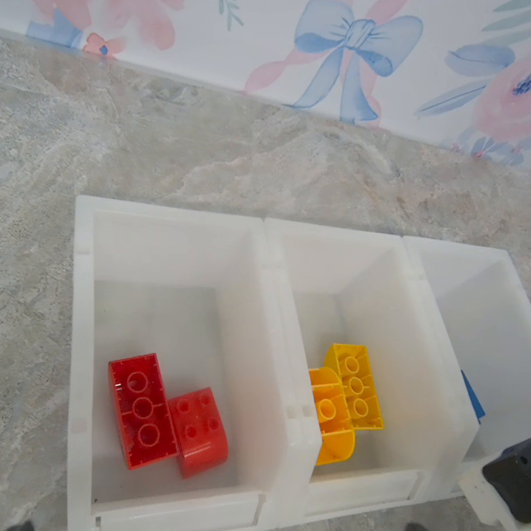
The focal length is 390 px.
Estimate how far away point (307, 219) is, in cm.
39.4
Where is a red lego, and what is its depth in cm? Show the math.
Pixel: (145, 427)
Edges: (117, 416), (167, 404)
Apparent size = √((167 − 117)² + (416 − 404)²) = 51 px
True size ≈ 3.2 cm
Distance = focal length × true size / apparent size = 390 × 3.2 / 51 = 24.5 cm
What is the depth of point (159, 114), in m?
0.384
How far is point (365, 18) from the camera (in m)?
0.411
